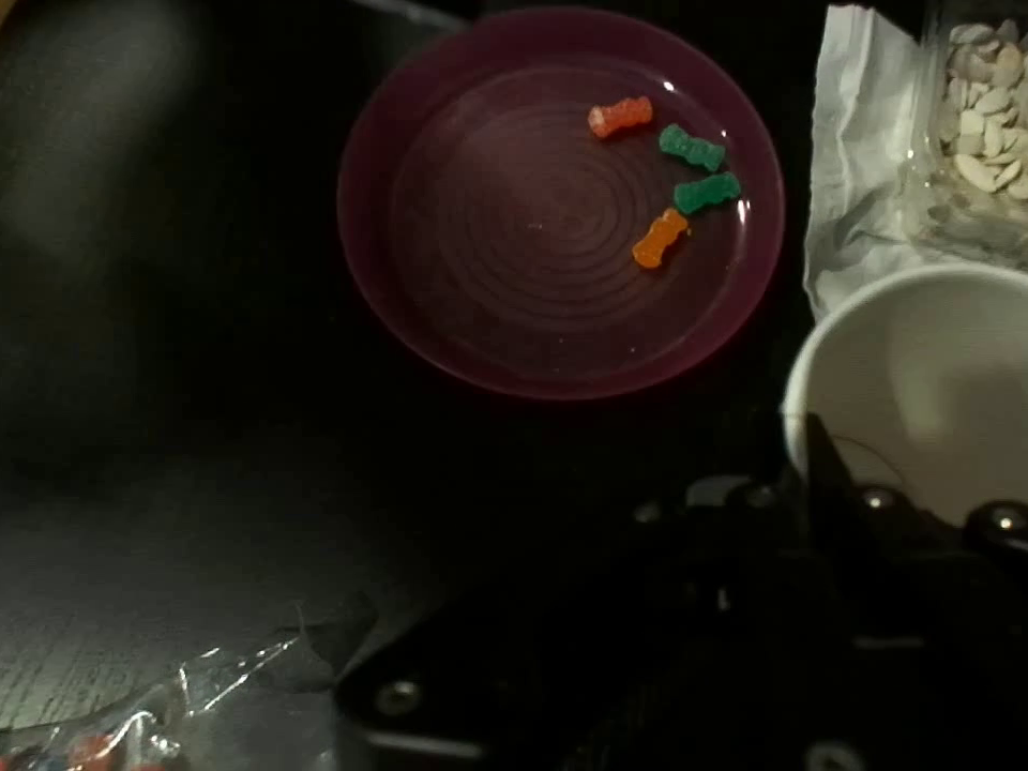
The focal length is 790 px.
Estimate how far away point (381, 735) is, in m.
0.080
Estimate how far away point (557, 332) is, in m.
0.329
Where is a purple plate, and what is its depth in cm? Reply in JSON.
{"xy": [522, 310], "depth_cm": 33.1}
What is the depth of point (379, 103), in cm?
33.1
